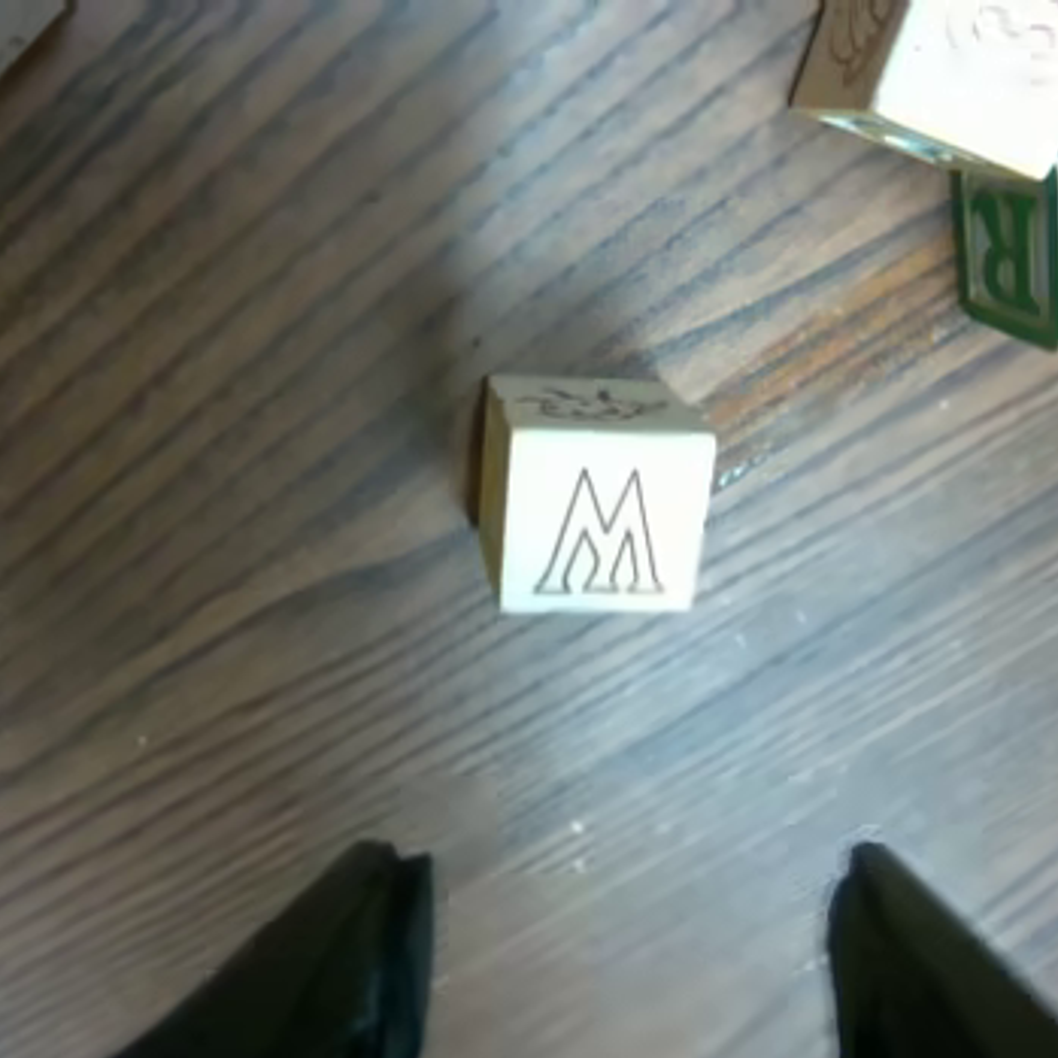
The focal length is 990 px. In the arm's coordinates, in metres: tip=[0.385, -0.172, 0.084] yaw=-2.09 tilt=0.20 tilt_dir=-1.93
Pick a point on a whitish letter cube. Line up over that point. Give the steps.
Whitish letter cube: at (598, 468)
Spot straight below the gripper: (513, 611)
Offset right in the picture ~ 0.013 m
Offset up in the picture ~ 0.022 m
Picture right, in the arm's axes = (cos(yaw), sin(yaw)) = (cos(-2.09), sin(-2.09)) = (-0.496, -0.868)
Picture up, in the arm's axes = (-sin(yaw), cos(yaw)) = (0.868, -0.496)
Move = offset right * picture right + offset up * picture up = 0.013 * (-0.496, -0.868) + 0.022 * (0.868, -0.496) = (0.013, -0.022) m
New position = tip + move = (0.385, -0.172) + (0.013, -0.022) = (0.398, -0.194) m
Distance to move = sqrt(0.013**2 + (-0.022)**2) = 0.026 m
Lined up before moving (within 0.02 m)? 0.026 >= 0.02, so no
